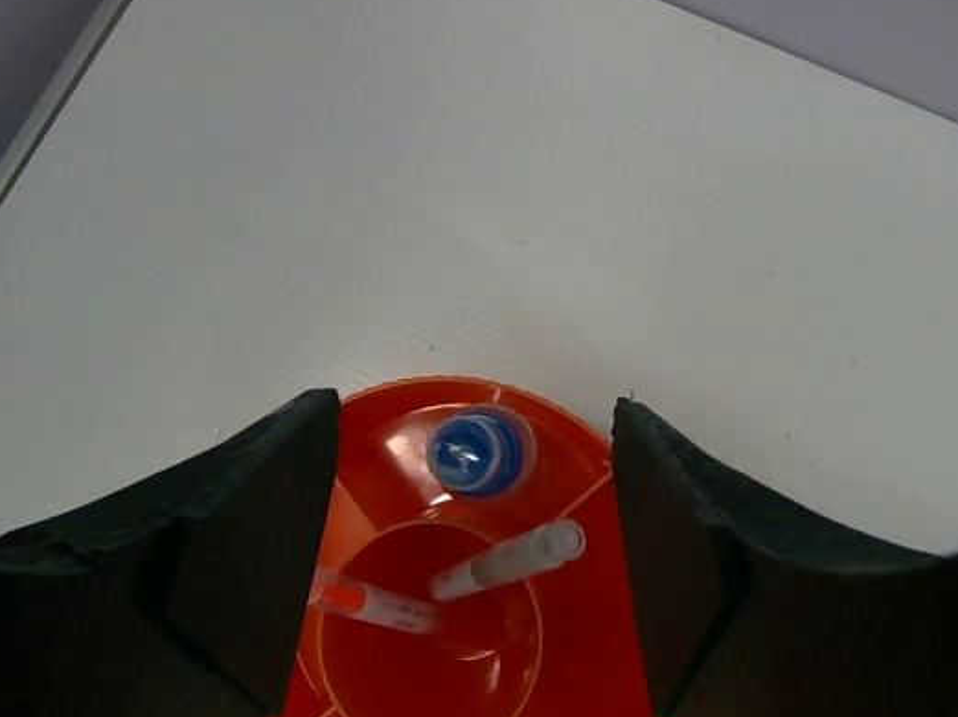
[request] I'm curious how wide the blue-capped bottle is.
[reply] Roughly 0.027 meters
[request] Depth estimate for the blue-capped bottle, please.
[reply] Roughly 0.165 meters
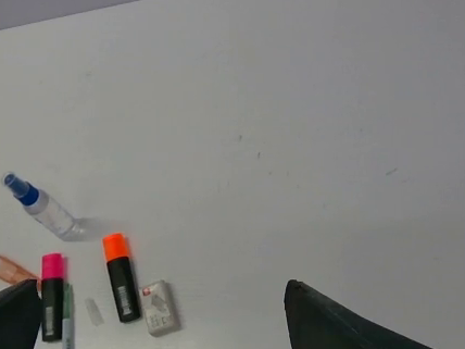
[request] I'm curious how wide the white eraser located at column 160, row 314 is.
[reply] Roughly 0.033 meters
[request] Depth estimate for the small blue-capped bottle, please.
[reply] Roughly 0.469 meters
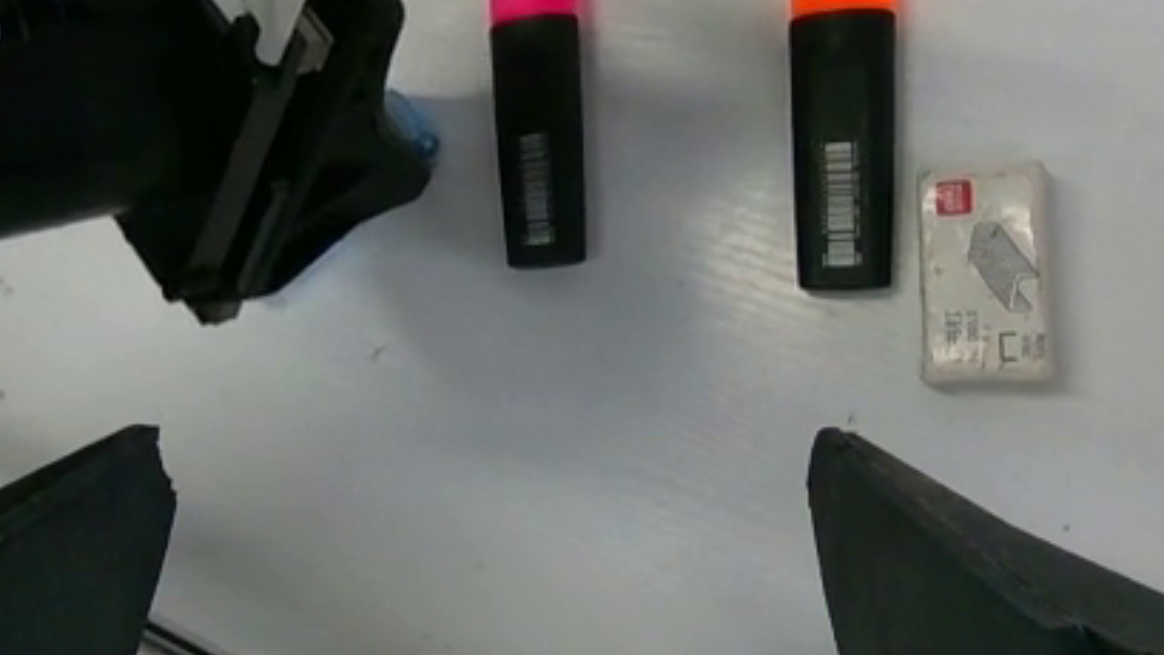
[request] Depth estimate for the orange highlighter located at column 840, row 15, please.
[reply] Roughly 0.291 meters
